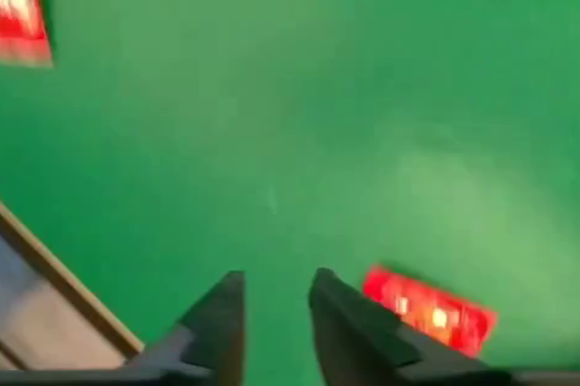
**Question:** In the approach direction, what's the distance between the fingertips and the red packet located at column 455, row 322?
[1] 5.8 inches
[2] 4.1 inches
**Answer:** [2] 4.1 inches

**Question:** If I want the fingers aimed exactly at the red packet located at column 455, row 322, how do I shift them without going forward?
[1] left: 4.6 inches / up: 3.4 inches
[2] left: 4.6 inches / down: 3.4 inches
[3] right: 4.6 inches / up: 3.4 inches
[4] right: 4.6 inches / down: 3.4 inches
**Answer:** [4] right: 4.6 inches / down: 3.4 inches

